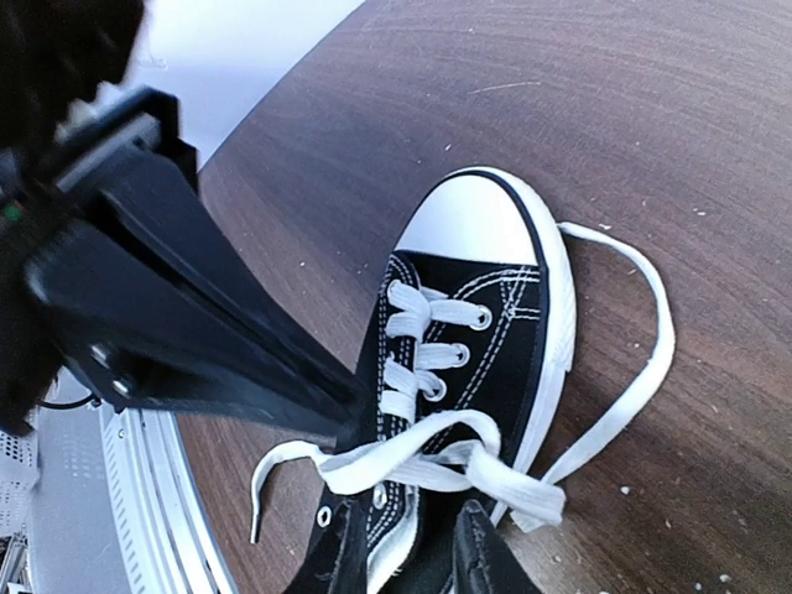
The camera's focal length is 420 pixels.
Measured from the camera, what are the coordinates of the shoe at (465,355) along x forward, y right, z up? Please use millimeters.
(158, 24, -23)
